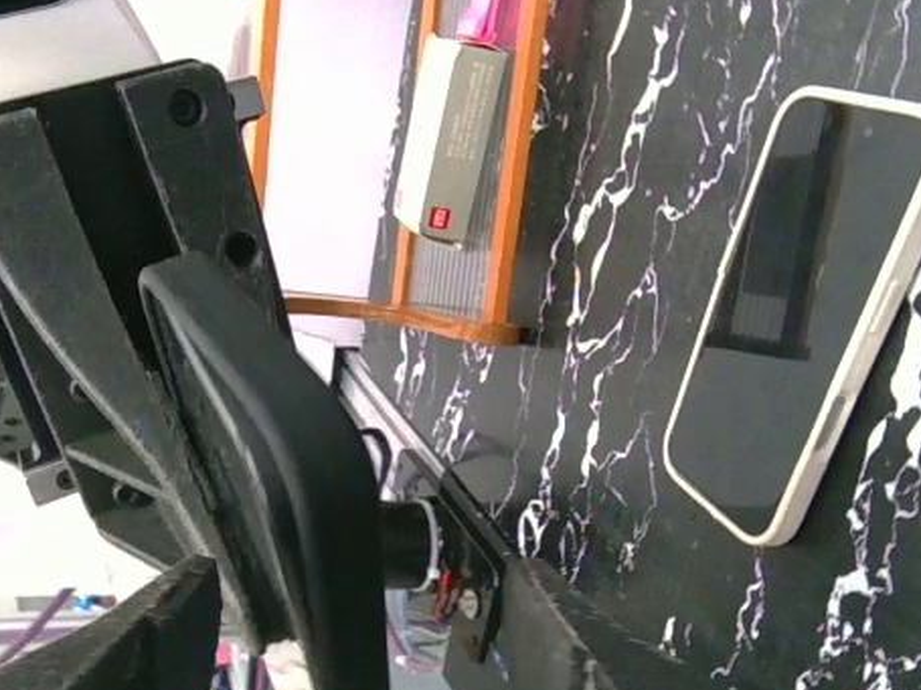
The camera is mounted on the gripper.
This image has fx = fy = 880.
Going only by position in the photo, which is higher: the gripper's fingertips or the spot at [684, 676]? The gripper's fingertips are higher in the photo.
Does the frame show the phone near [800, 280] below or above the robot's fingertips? The phone near [800, 280] appears above the robot's fingertips in the frame.
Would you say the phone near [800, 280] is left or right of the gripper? Right for the phone near [800, 280].
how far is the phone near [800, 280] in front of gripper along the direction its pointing That'd be 157 millimetres.
